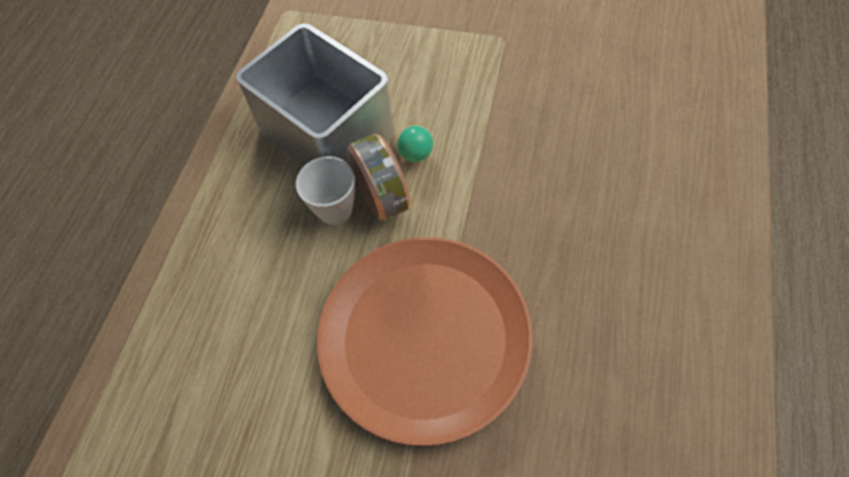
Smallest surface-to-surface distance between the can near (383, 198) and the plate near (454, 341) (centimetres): 2 centimeters
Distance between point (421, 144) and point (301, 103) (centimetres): 17 centimeters
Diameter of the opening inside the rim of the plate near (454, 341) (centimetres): 19 centimeters
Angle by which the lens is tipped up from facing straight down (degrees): 28 degrees
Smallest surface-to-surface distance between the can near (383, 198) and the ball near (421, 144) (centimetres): 2 centimeters
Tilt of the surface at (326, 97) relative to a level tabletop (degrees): 0 degrees
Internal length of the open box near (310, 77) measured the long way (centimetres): 12 centimeters
